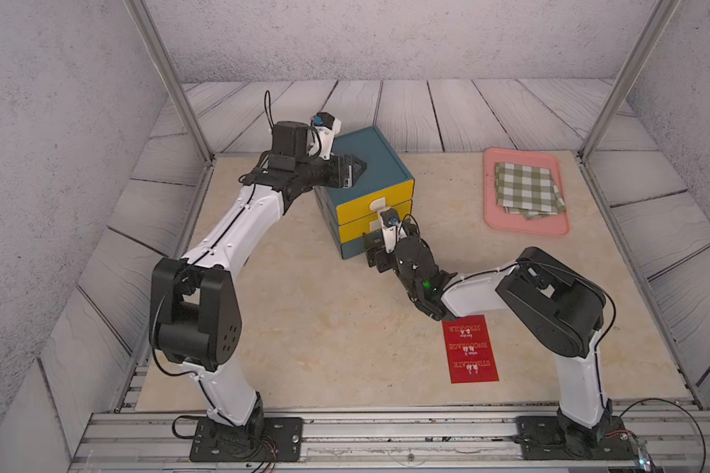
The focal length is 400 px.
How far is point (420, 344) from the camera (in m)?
0.864
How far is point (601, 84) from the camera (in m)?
1.087
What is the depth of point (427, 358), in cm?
84.8
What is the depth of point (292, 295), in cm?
94.1
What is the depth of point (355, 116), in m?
1.173
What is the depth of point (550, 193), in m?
1.114
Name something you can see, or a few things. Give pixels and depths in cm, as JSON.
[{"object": "pink tray", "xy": [557, 224], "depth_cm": 106.4}, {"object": "green checked cloth", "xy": [525, 190], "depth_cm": 112.5}]
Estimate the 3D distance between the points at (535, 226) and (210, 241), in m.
0.831
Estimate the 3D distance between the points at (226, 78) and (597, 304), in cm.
98.5
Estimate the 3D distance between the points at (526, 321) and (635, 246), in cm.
72.1
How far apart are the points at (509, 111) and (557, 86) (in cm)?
13.8
